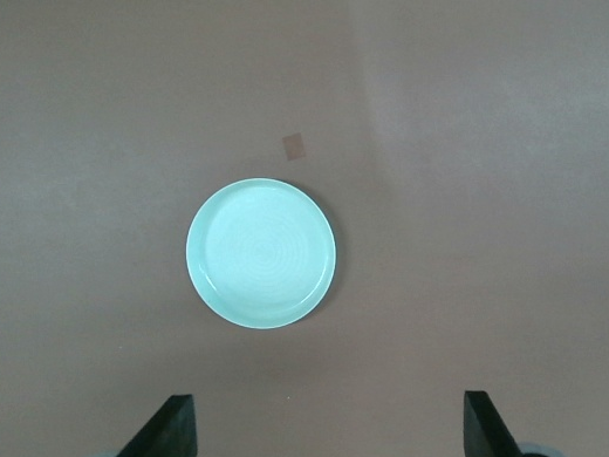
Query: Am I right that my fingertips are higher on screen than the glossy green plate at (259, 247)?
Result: no
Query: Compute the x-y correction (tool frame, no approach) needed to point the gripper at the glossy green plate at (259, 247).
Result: 117 millimetres to the left; 5 millimetres up
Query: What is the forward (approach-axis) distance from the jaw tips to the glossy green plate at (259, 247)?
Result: 404 millimetres
